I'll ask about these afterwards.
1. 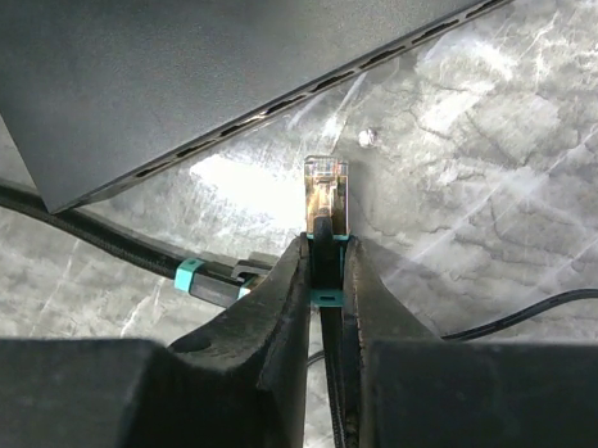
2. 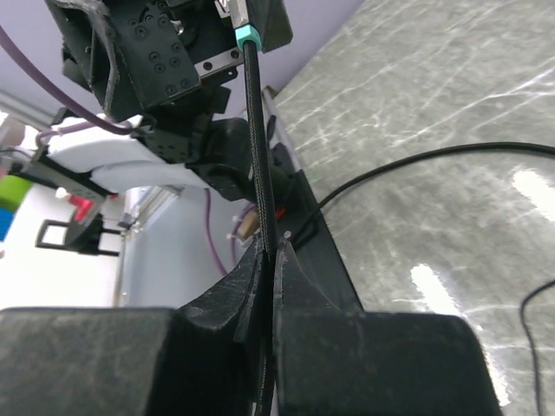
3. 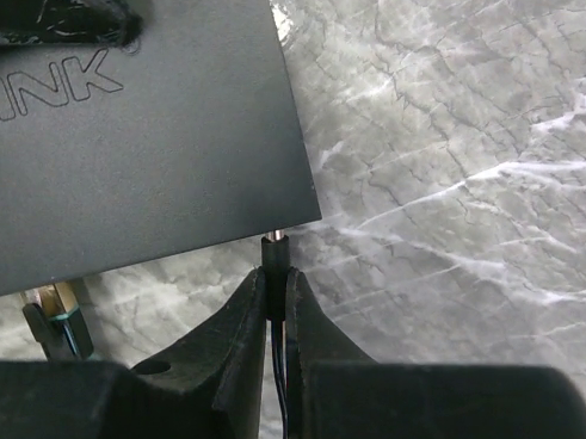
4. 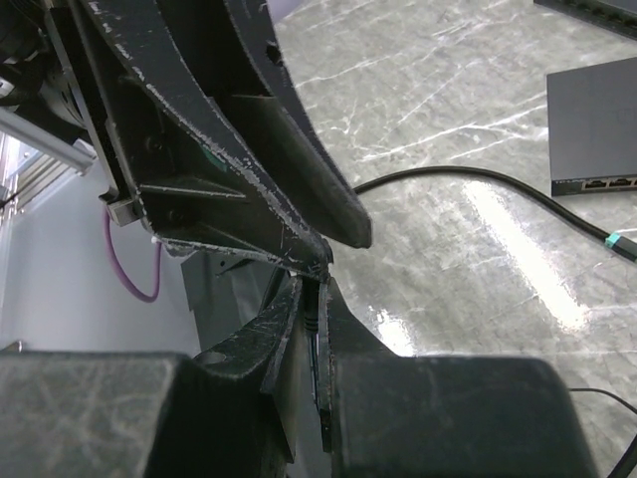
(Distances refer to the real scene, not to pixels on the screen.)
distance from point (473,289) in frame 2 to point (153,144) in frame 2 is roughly 332mm
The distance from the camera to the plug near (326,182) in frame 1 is 135mm.
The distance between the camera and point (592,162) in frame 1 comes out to 128mm.
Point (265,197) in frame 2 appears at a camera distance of 126mm.
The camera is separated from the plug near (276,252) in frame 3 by 135mm.
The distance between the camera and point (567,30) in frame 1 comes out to 122mm.
